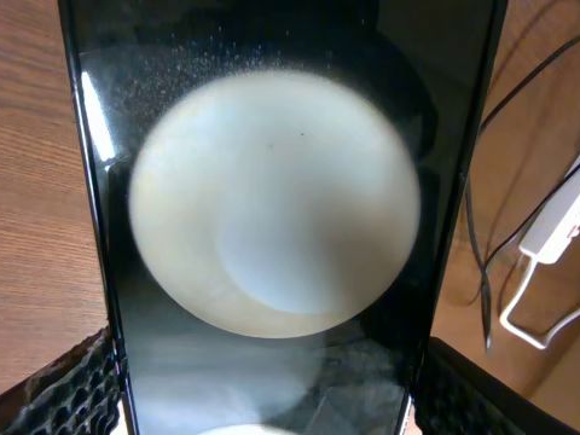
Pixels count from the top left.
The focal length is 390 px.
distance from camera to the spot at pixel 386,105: 76 millimetres
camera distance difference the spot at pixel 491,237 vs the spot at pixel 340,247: 349 millimetres
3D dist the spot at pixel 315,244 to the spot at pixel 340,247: 5 millimetres
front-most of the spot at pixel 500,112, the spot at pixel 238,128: the spot at pixel 238,128
